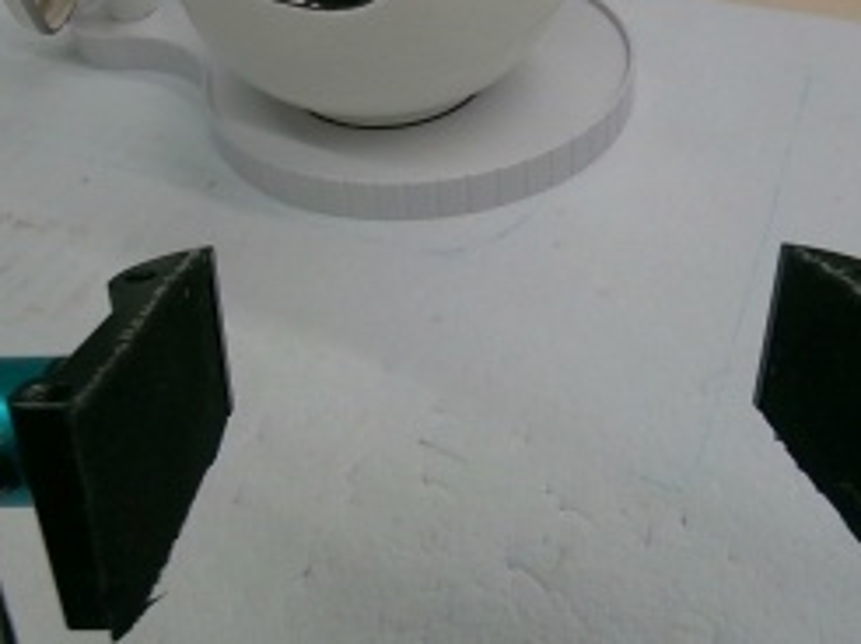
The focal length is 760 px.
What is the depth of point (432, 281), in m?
0.231
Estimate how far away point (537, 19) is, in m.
0.235
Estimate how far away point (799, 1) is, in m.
0.344
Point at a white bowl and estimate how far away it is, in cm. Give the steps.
Location: (386, 61)
Opposite edges: (194, 21), (544, 21)
Size in the image = 544 - 194 = 350 px
Actual size ~ 10.7 cm
Distance from the camera = focal length * actual size / size in the image = 760 * 10.7 / 350 = 23.2 cm
